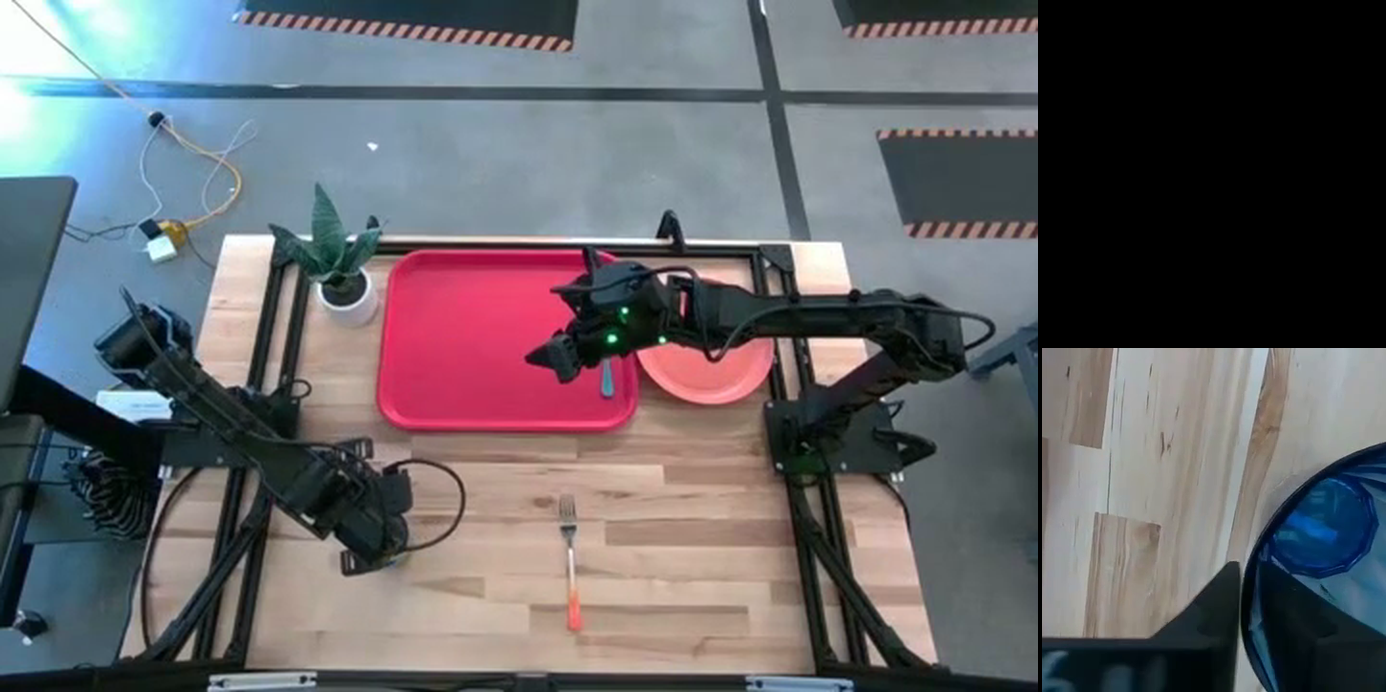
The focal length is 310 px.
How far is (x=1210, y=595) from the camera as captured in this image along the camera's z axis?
0.08 meters

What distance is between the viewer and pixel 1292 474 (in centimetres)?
18.0

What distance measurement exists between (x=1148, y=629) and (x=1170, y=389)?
151 millimetres

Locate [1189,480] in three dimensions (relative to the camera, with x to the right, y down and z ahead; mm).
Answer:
(-14, -24, 186)

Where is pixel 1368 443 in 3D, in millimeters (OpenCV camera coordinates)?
(88, -43, 174)

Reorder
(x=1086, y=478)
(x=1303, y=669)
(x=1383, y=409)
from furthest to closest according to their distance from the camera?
(x=1086, y=478), (x=1383, y=409), (x=1303, y=669)

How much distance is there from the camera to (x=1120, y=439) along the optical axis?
0.607 ft

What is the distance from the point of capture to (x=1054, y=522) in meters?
0.20

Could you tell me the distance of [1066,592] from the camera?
0.21 metres

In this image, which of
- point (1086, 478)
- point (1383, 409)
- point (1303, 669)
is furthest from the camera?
point (1086, 478)

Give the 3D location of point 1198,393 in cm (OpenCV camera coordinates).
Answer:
(-0.9, -7.2, 17.7)

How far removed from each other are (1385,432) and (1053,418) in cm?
19.4

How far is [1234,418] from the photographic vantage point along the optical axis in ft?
0.58

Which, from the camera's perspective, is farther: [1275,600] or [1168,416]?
[1168,416]

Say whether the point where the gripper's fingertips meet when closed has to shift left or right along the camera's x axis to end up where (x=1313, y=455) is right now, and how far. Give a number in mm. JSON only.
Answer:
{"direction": "right", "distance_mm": 44}

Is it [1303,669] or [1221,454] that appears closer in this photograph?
[1303,669]

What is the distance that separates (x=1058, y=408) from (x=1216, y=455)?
0.10m

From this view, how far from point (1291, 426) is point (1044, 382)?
146 mm

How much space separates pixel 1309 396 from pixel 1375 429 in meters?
0.04

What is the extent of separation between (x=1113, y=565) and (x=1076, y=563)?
24mm

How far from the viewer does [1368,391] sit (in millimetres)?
169

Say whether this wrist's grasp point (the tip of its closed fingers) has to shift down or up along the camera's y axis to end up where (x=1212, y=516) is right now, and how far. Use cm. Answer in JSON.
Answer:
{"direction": "up", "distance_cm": 2.2}

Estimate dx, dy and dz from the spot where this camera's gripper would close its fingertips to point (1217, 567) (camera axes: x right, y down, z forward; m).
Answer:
(-0.011, 0.010, 0.085)

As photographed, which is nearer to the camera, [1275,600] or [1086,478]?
[1275,600]

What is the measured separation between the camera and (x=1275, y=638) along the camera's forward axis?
8.3 centimetres

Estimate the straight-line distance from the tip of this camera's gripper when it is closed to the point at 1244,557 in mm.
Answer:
83

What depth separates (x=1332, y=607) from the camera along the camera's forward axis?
7.1 centimetres
